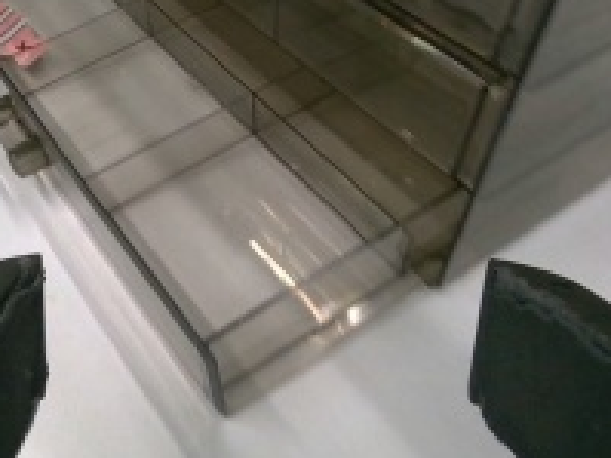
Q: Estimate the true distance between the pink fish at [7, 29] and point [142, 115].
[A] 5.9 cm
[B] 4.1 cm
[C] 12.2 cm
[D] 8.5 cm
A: [D] 8.5 cm
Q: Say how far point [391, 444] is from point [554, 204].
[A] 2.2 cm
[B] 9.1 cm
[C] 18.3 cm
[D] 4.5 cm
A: [B] 9.1 cm
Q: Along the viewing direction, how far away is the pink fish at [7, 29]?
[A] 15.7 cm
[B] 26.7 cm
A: [B] 26.7 cm
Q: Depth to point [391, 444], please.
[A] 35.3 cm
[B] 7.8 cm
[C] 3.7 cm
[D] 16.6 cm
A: [D] 16.6 cm
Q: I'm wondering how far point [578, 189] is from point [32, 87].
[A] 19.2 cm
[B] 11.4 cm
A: [A] 19.2 cm
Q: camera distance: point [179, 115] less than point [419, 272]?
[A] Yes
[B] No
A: [B] No
